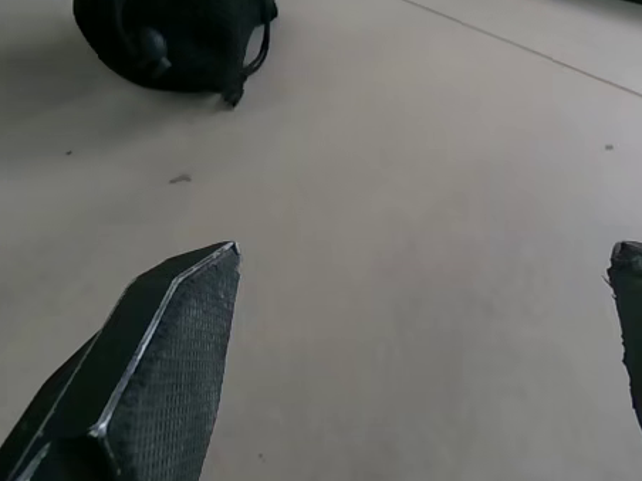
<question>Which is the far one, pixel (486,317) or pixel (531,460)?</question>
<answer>pixel (486,317)</answer>
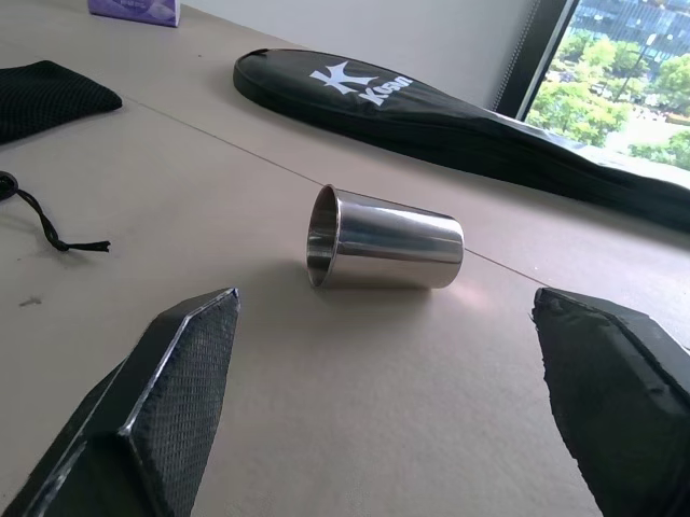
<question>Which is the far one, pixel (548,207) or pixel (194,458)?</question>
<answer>pixel (548,207)</answer>
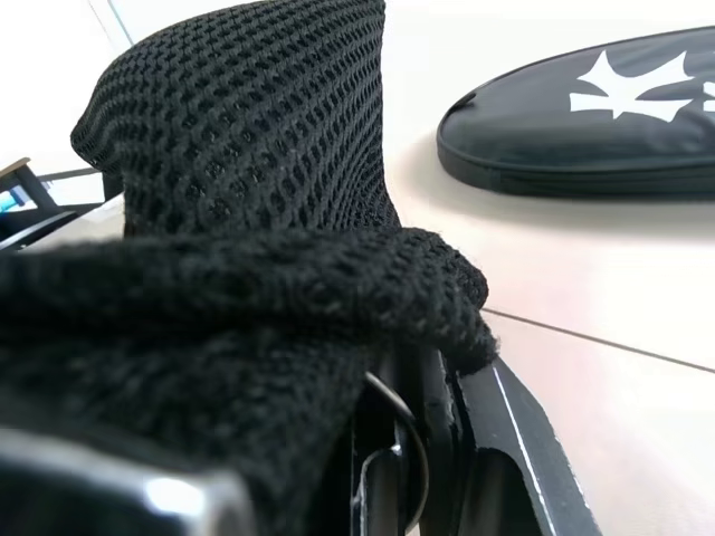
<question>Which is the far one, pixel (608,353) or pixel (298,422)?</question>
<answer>pixel (608,353)</answer>
